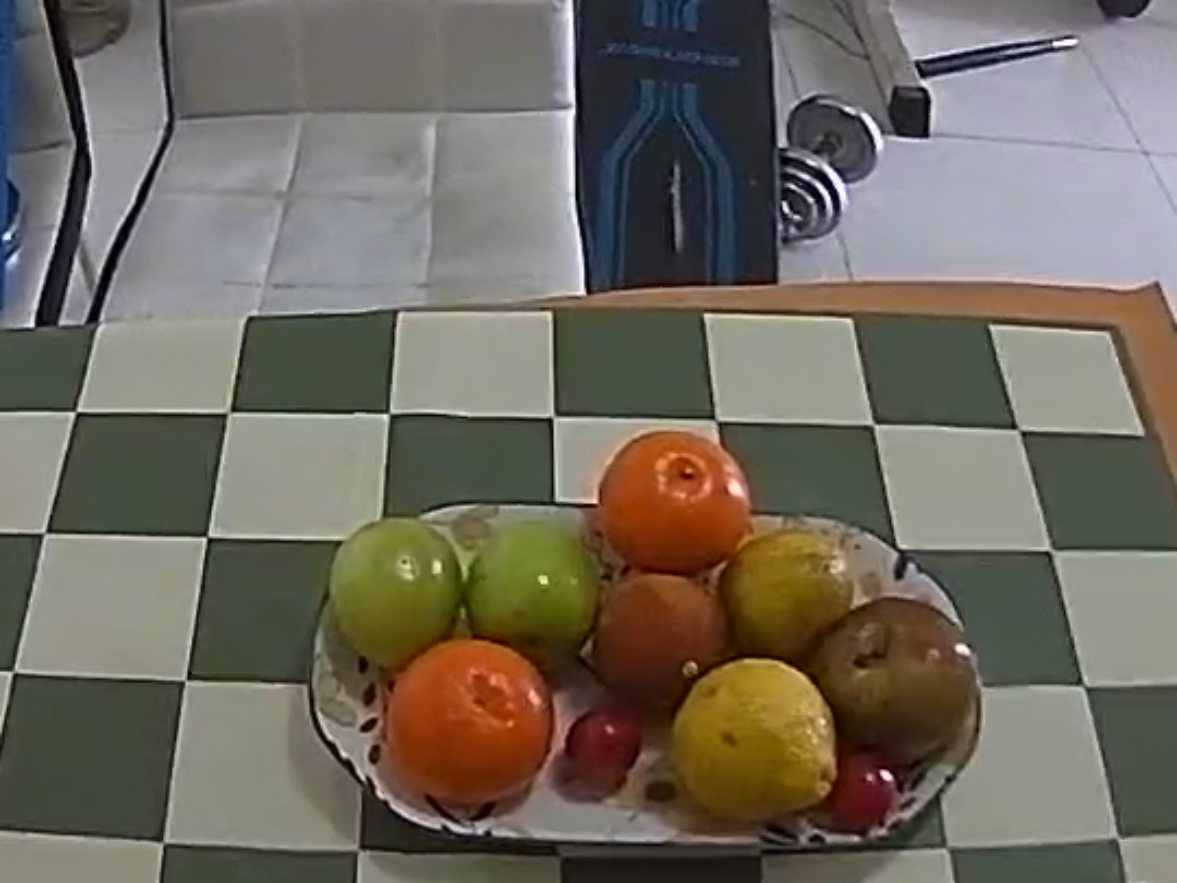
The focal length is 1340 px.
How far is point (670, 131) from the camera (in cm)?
168.5
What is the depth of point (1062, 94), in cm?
206.0
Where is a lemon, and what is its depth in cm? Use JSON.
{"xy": [753, 735], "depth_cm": 47.3}
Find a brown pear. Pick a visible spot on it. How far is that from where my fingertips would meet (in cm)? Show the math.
Where the fingertips would meet: at (514, 862), depth ~ 13.1 cm
Brown pear: at (894, 670), depth ~ 49.1 cm
Forward = object depth - fingertip depth = 49.1 - 13.1 = 36.0 cm
Right of the fingertips ~ 14.3 cm
Down from the fingertips ~ 2.5 cm
Distance = sqrt(forward**2 + right**2 + down**2) = sqrt(36.0**2 + 14.3**2 + 2.5**2) = 38.8 cm
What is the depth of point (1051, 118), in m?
2.007
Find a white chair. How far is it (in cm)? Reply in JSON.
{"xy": [356, 16], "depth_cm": 118.8}
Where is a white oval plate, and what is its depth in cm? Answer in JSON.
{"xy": [524, 820], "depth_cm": 50.4}
